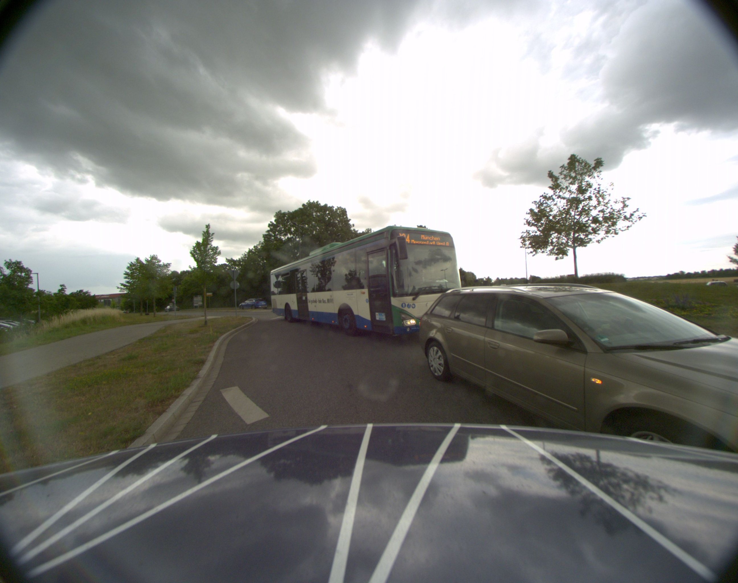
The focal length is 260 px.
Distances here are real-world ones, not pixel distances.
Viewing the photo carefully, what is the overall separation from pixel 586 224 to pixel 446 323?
14211 mm

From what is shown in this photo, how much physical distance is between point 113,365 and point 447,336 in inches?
306

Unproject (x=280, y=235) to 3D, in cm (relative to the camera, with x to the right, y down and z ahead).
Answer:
(-1572, -1030, 4523)

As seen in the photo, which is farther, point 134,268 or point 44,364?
point 134,268

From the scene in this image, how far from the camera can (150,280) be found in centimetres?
2560

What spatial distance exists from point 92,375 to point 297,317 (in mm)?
7060

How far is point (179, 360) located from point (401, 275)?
6.46 metres

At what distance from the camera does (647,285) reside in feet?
42.3

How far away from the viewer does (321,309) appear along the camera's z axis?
31.6 feet

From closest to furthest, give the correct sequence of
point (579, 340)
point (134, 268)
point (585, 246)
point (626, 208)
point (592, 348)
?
1. point (592, 348)
2. point (579, 340)
3. point (626, 208)
4. point (585, 246)
5. point (134, 268)

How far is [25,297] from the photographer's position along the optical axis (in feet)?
64.2

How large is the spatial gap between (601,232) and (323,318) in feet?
52.4

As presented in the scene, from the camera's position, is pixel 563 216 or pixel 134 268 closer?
pixel 563 216

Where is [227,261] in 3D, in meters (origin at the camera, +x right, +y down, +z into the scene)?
(-35.28, -8.08, 64.10)

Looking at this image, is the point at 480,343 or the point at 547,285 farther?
the point at 547,285

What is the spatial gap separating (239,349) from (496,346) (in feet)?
24.6

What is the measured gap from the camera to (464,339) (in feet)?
10.8

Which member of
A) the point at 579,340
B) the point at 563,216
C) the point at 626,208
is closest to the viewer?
the point at 579,340

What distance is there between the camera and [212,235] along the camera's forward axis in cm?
1370

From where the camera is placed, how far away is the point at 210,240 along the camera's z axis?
13.7 meters

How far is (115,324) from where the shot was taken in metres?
18.4

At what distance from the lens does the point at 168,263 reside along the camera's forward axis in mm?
25930

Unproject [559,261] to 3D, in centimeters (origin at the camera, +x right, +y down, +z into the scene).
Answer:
(1076, -187, 1474)
